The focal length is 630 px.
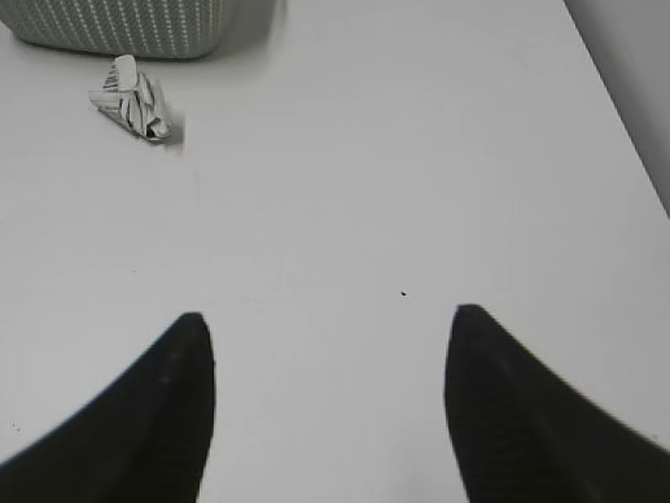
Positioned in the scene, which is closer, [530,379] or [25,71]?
[530,379]

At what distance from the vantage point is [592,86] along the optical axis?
49.9 centimetres

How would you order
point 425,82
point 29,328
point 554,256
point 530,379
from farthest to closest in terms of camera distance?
point 425,82
point 554,256
point 29,328
point 530,379

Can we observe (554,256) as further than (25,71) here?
No

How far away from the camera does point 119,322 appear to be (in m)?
0.365

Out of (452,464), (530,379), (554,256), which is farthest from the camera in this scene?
(554,256)

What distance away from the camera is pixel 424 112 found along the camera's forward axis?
1.554ft

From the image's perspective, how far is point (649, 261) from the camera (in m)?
0.401

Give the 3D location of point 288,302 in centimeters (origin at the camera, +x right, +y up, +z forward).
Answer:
(-2.7, -3.0, 37.5)

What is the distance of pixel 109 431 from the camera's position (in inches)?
3.13

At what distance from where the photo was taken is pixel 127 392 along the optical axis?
0.089 m

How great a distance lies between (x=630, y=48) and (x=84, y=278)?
459mm

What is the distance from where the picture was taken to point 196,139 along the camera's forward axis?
1.479 ft

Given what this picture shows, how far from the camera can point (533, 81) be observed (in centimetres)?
50.0

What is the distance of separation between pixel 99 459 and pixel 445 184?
14.92 inches

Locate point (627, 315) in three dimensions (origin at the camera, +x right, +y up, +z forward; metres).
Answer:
(0.173, -0.038, 0.378)

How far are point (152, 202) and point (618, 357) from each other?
0.298 meters

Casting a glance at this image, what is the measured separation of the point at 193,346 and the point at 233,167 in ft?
1.128

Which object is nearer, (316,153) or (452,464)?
(452,464)

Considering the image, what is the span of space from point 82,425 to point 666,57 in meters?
0.525

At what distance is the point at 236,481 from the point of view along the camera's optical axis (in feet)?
1.040

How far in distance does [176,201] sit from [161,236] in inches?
1.16

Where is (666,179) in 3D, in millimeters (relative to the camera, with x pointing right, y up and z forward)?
(249, 54, 477)
